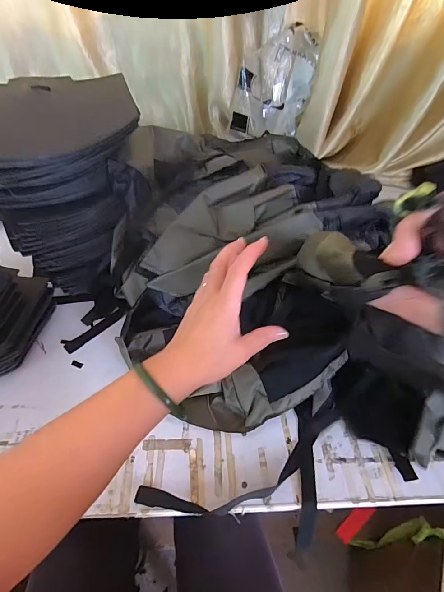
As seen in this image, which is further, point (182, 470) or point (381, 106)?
point (381, 106)

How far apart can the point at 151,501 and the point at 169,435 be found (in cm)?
8.6

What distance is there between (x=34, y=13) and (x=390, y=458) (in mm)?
1056

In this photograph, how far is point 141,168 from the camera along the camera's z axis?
539 millimetres

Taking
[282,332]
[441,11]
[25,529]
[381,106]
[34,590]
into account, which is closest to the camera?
[25,529]

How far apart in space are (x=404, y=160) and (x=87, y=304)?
0.92 meters

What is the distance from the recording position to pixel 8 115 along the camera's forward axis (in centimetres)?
48.1

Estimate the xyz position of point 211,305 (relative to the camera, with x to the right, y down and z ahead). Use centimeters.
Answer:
(-1.0, 0.9, 32.4)

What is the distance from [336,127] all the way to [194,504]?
861 mm

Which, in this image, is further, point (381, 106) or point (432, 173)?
point (432, 173)

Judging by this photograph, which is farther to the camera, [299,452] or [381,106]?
[381,106]

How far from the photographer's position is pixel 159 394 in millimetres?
297

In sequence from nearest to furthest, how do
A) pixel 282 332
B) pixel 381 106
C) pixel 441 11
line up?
pixel 282 332 → pixel 441 11 → pixel 381 106

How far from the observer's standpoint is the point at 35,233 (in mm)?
520

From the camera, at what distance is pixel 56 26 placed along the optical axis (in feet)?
2.38

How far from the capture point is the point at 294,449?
19.76 inches

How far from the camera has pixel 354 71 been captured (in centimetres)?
77.5

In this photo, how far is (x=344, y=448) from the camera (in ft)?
1.67

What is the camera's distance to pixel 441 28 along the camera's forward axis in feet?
2.38

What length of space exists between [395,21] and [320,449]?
0.83 metres

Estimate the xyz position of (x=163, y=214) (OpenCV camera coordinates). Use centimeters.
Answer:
(-9.3, -12.9, 54.2)

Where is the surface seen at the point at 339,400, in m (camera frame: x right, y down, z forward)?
(0.187, 0.165, 0.544)

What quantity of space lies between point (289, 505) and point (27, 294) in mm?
497
